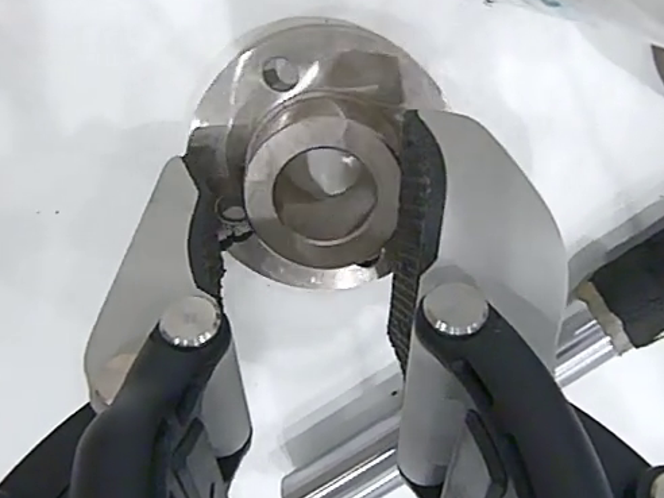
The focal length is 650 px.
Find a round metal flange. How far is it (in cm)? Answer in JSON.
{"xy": [297, 131], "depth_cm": 12.0}
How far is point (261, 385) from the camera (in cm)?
15.7
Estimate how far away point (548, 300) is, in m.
0.092
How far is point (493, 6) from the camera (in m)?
0.133
